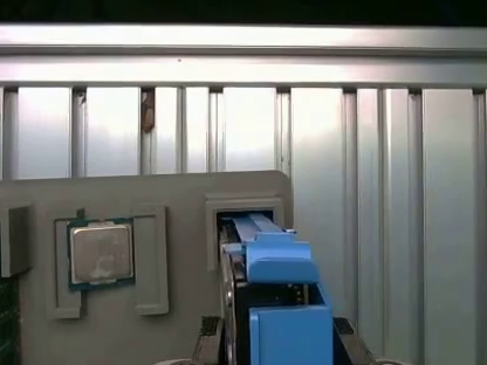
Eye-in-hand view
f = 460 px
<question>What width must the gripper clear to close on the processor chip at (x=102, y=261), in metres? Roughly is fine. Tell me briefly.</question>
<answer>The span of the processor chip at (x=102, y=261) from edge to edge is 0.03m.</answer>
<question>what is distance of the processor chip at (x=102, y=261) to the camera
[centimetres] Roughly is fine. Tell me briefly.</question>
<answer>The camera sees the processor chip at (x=102, y=261) at a depth of 25cm.</answer>
